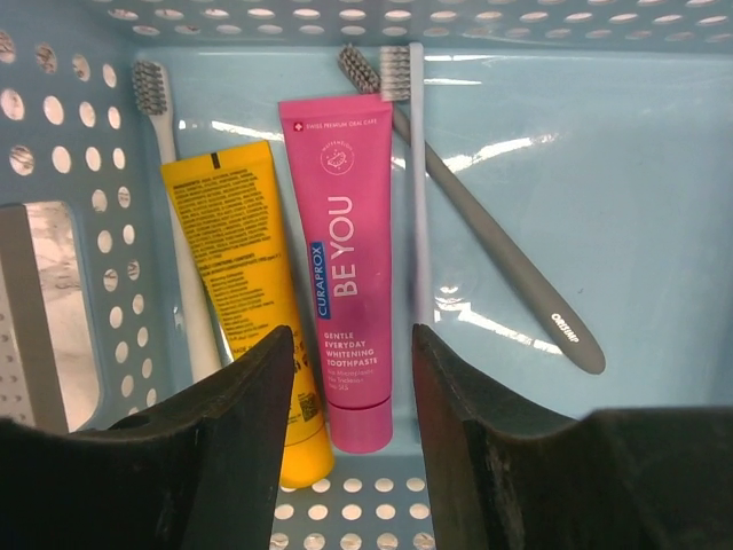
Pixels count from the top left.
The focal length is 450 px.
**Question:** In the camera image, which way does the gripper travel when it goes straight from the grey brush at column 548, row 306 over to the pink tube at column 337, row 136: right or left?
**Answer:** Left.

**Question:** Viewing this photo the right way up, on which side of the yellow tube at column 222, row 191 does the pink tube at column 337, row 136 appear: left or right?
**Answer:** Right.

**Question:** If this photo were mirrored horizontally, would the yellow tube at column 222, row 191 appear to the left or right of the grey brush at column 548, row 306?
**Answer:** Right.

**Question:** To set a sponge in the opposite half of the image from the part of the blue basket at column 578, row 114, should the robot put it in the right or left half?
**Answer:** Left.

